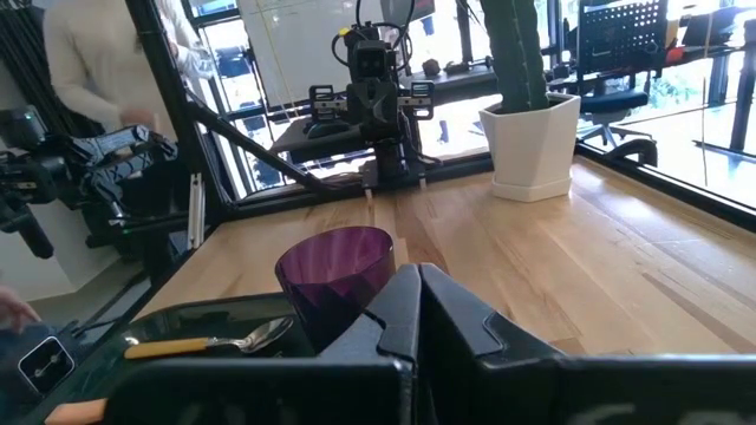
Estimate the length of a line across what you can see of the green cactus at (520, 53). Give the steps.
True span ≈ 6.5 cm
Edges: (492, 57), (538, 51)
Span in pixels = sqrt((538 - 492)^2 + (57 - 51)^2) = 46 px
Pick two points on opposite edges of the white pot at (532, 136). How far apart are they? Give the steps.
True span ≈ 12.0 cm
Edges: (491, 156), (574, 141)
Span in pixels = sqrt((574 - 491)^2 + (156 - 141)^2) = 84 px
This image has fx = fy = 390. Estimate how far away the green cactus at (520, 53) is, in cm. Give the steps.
Depth = focal length * true span / span in pixels = 390 * 6.5 / 46 = 55.1 cm
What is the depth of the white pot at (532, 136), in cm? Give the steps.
Depth = focal length * true span / span in pixels = 390 * 12.0 / 84 = 55.7 cm
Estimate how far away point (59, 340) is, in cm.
39.4
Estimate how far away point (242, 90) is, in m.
3.431
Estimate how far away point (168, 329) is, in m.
0.435
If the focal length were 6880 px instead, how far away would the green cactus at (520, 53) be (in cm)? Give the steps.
Depth = focal length * true span / span in pixels = 6880 * 6.5 / 46 = 972.2 cm
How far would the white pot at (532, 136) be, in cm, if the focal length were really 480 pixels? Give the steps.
Depth = focal length * true span / span in pixels = 480 * 12.0 / 84 = 68.6 cm
